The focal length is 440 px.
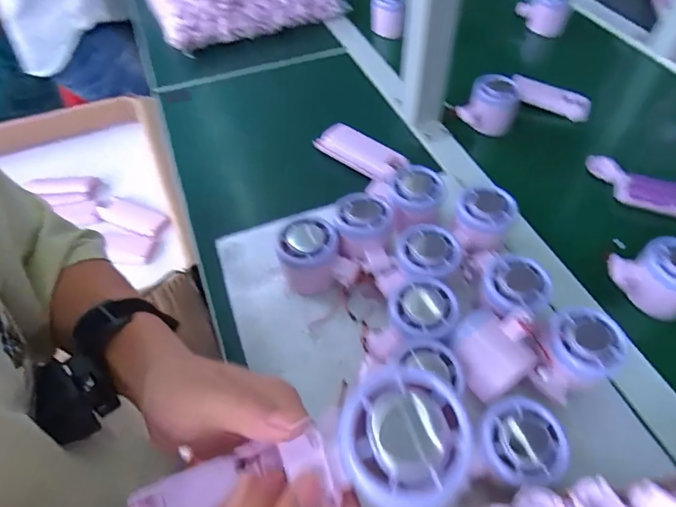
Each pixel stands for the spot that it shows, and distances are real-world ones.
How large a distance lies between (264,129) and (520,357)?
78.6 centimetres

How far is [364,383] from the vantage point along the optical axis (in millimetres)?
191

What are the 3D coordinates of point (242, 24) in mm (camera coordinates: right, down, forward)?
(-152, -371, 728)

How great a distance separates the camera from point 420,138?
0.568 m

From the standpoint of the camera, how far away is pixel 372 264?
15.64 inches

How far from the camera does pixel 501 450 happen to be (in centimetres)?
28.2

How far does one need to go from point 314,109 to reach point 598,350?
67.1 centimetres

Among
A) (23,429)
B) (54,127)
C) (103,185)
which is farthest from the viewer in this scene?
(54,127)

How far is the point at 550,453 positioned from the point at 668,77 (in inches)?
26.38

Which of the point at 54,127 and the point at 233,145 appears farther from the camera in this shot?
the point at 233,145

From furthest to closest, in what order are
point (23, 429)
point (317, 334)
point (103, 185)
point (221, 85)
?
point (221, 85)
point (103, 185)
point (317, 334)
point (23, 429)

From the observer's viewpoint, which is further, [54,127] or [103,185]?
[54,127]

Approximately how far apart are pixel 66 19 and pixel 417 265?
1049 mm

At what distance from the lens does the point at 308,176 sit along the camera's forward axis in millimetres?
985

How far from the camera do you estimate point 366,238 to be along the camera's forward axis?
396mm

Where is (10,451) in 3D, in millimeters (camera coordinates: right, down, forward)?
(-149, 90, 212)

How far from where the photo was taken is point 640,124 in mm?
728

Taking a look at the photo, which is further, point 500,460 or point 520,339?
point 520,339

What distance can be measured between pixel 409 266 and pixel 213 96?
764 mm

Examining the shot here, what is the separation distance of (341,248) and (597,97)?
662mm

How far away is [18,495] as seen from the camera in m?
0.213

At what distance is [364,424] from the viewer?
0.184 m

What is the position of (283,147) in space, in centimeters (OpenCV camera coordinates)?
(-11.5, -23.1, 96.9)
